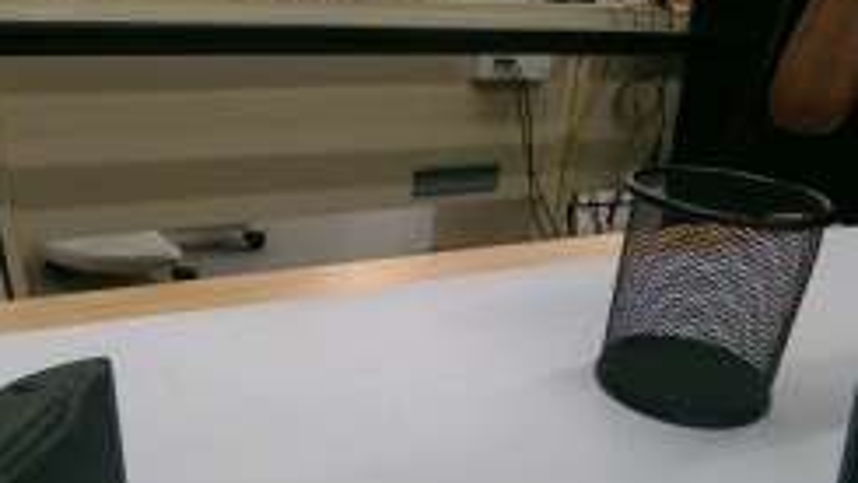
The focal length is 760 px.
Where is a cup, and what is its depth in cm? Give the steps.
Pixel: (723, 236)
Opposite edges: (616, 283), (796, 312)
Size in the image = √((796 - 616)² + (312 - 283)²) = 182 px
Physical size ≈ 7.5 cm
Depth = focal length · physical size / size in the image = 760 · 7.5 / 182 = 31.3 cm
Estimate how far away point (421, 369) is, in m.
0.378
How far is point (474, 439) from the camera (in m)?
0.322
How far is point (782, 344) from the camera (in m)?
0.336
